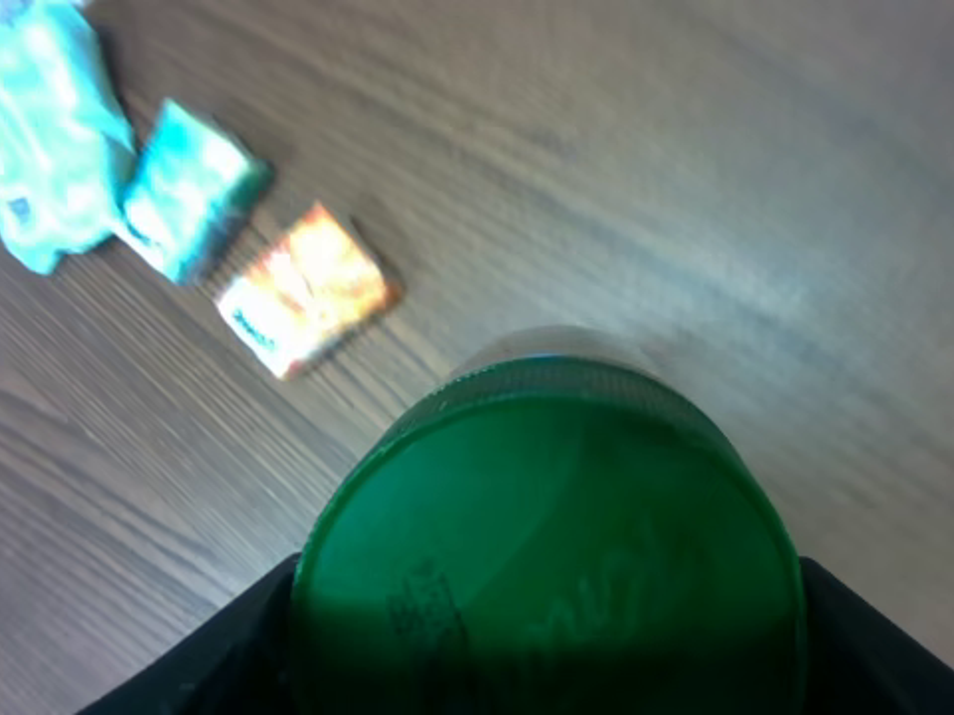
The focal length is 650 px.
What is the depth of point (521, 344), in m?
0.318
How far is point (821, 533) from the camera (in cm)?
29.9
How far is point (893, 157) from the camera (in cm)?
29.6
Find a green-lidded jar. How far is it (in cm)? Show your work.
Pixel: (547, 569)
Opposite edges: (319, 520), (780, 523)
Apparent size = √((780 - 319)² + (523 - 520)²) = 461 px
True size ≈ 5.4 cm
Depth = focal length · true size / apparent size = 650 · 5.4 / 461 = 7.6 cm
